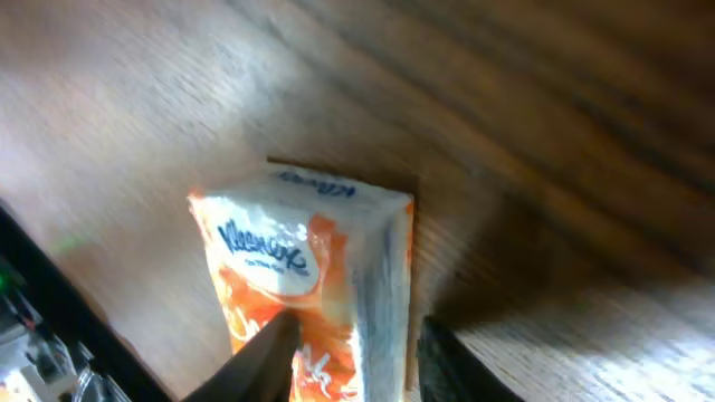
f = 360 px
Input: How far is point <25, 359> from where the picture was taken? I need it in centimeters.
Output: approximately 34.8 cm
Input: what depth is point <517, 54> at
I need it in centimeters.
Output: approximately 6.2 cm
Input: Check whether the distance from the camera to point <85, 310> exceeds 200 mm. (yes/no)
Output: yes
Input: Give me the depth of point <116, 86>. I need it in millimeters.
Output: approximately 142 mm
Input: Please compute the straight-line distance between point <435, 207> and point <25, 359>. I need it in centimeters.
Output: approximately 45.4 cm
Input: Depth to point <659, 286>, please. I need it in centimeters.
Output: approximately 6.4 cm
